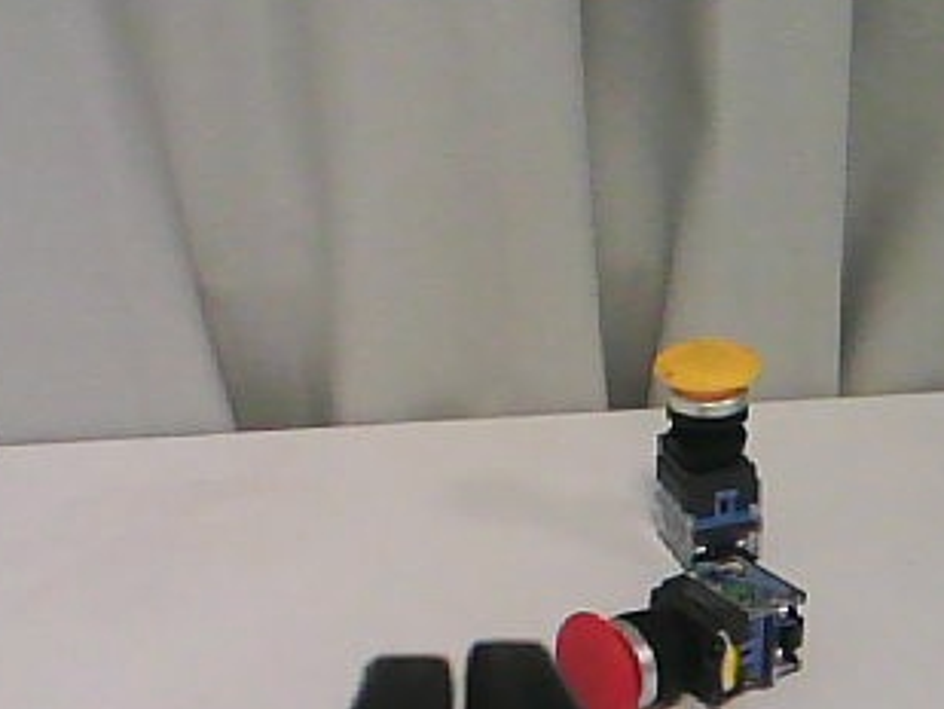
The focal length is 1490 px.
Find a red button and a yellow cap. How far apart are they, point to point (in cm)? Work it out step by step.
Red button: pixel (597, 658), depth ~ 45.8 cm
Yellow cap: pixel (707, 368), depth ~ 53.6 cm
Gap across the image ~ 10.0 cm
Depth gap = 53.6 - 45.8 = 7.8 cm
Total distance = sqrt(gap across the image**2 + depth gap**2) = sqrt(10.0**2 + 7.8**2) = 12.7 cm
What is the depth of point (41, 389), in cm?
68.0
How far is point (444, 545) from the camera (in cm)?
58.5
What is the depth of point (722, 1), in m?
0.592
